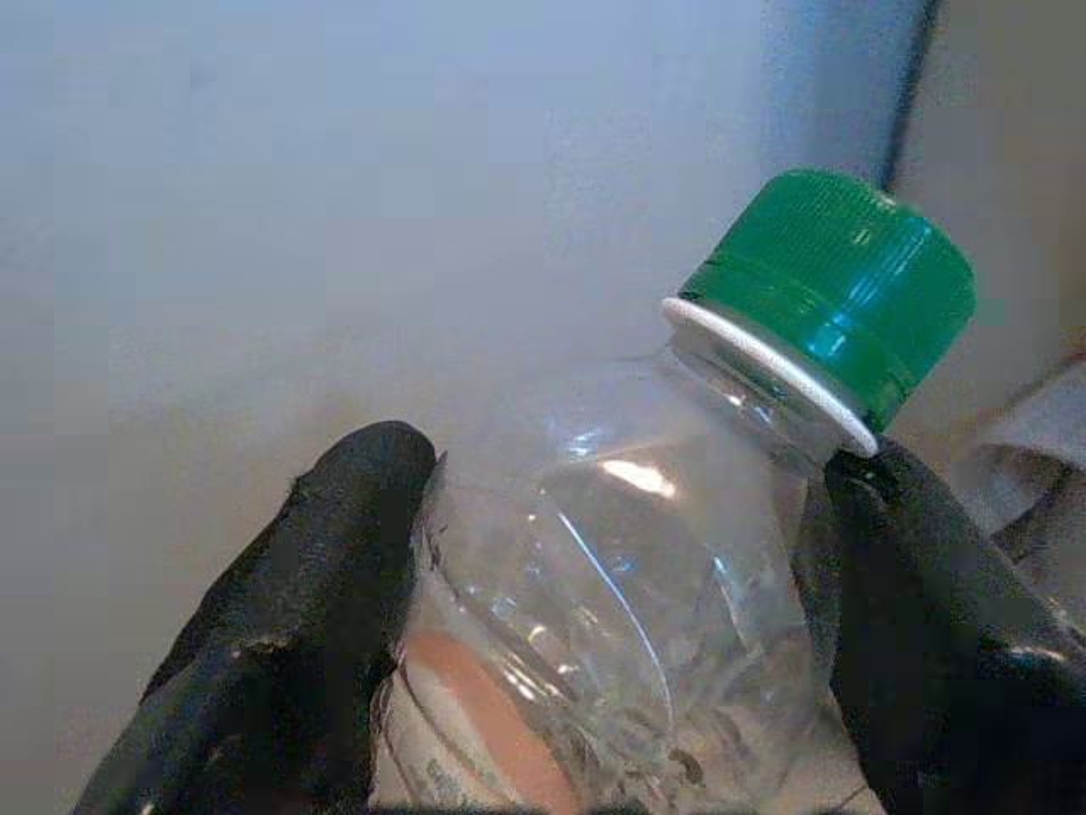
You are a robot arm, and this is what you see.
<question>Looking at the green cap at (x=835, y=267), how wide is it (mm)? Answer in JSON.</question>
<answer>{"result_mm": 26}</answer>
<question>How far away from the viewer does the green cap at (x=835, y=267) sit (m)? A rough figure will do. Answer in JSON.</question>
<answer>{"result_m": 0.07}</answer>
